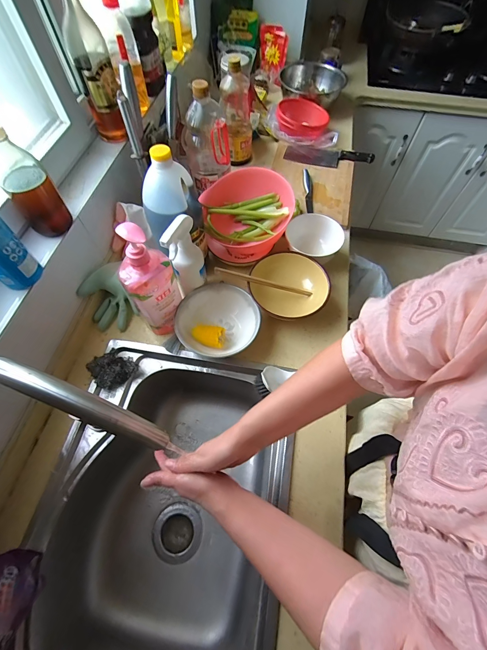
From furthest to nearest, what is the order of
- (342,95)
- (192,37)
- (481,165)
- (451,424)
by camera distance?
(481,165), (342,95), (192,37), (451,424)

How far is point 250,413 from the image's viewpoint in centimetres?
38.4

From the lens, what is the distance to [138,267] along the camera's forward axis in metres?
0.507

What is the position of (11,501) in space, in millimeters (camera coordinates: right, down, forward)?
(-411, 314, 509)

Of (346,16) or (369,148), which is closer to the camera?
(346,16)

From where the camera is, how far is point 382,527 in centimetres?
39.0

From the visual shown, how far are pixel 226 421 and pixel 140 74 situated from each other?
0.857 meters

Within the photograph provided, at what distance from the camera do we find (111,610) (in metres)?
0.540

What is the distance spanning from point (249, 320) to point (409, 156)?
4.220 ft

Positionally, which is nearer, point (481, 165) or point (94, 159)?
point (94, 159)

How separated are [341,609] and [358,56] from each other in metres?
1.705

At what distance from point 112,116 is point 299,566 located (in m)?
0.873

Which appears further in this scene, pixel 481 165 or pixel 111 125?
pixel 481 165

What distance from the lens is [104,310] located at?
67.8 centimetres

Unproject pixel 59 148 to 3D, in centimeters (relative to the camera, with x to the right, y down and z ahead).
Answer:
(-37.1, -35.5, 59.9)

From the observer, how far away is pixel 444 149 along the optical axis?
1290 mm

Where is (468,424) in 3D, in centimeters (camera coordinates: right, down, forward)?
(17.4, 7.8, 22.0)

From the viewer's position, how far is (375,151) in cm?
135.9

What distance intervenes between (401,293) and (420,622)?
29.2cm

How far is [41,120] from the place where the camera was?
602 mm

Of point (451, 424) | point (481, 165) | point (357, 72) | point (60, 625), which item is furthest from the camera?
point (481, 165)

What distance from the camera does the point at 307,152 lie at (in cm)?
94.3

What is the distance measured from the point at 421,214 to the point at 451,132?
448 mm
